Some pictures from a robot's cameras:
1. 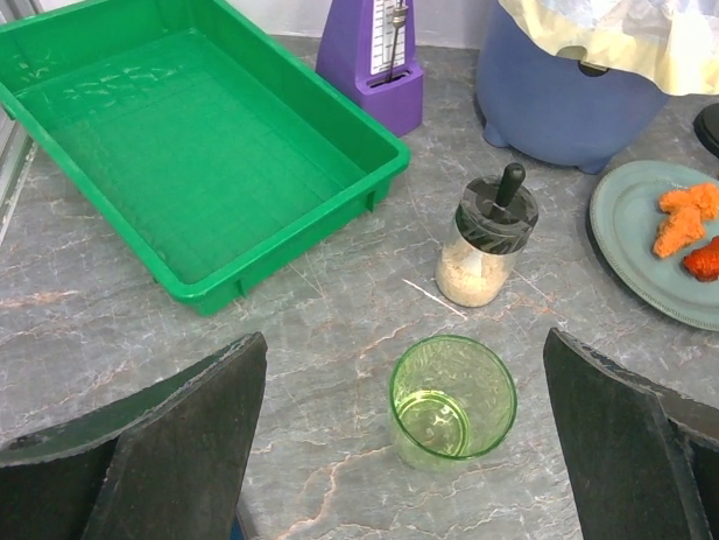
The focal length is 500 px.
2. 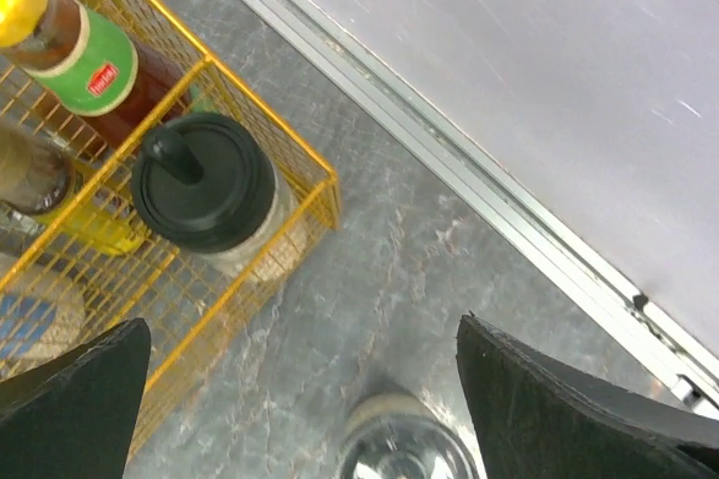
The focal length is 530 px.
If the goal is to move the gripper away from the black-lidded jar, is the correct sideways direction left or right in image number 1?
left
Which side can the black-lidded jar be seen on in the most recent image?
left
